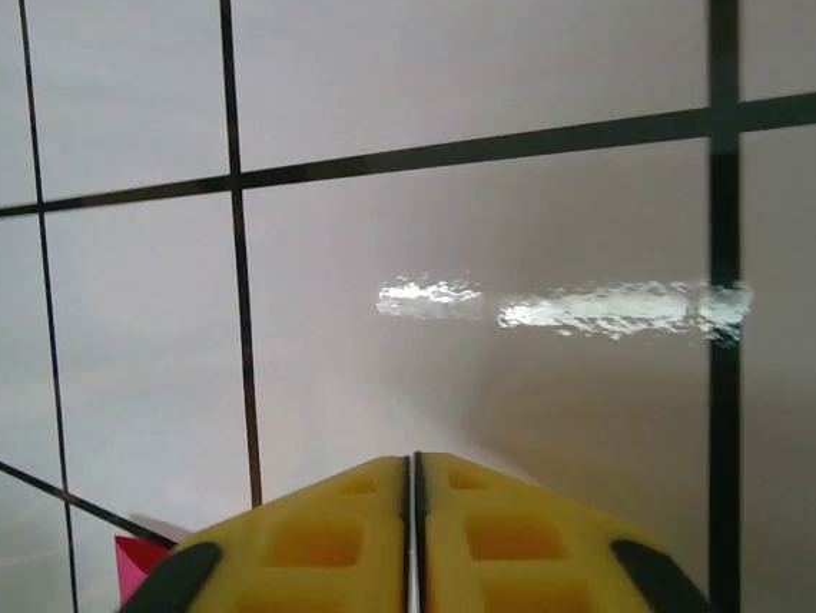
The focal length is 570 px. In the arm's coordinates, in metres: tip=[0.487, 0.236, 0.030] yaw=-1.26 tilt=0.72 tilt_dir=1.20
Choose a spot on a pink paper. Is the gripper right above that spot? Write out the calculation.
Pink paper: at (136, 554)
Going straight down, the gripper lands at: (455, 459)
Offset right in the picture ~ -0.107 m
Offset up in the picture ~ -0.050 m
Picture right, in the arm's axes = (cos(yaw), sin(yaw)) = (cos(-1.26), sin(-1.26)) = (0.306, -0.952)
Picture up, in the arm's axes = (-sin(yaw), cos(yaw)) = (0.952, 0.306)
Move = offset right * picture right + offset up * picture up = -0.107 * (0.306, -0.952) + (-0.050) * (0.952, 0.306) = (-0.080, 0.087) m
New position = tip + move = (0.487, 0.236) + (-0.080, 0.087) = (0.407, 0.323) m
Length of the move = sqrt((-0.080)**2 + 0.087**2) = 0.118 m
Lined up (within 0.02 m)? 0.118 >= 0.02, so no
